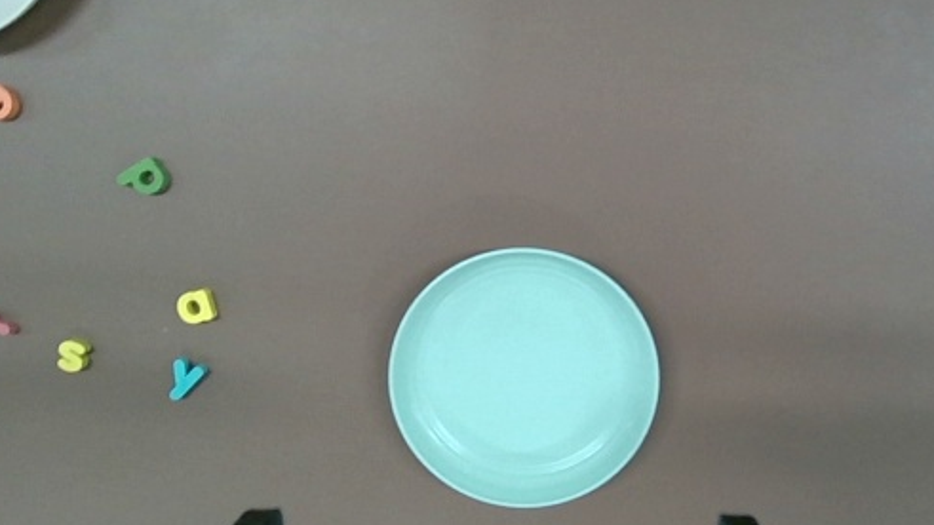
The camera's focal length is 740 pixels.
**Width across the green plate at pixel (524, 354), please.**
Something like 19.9cm.

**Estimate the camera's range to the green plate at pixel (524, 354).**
Roughly 55.8cm from the viewpoint.

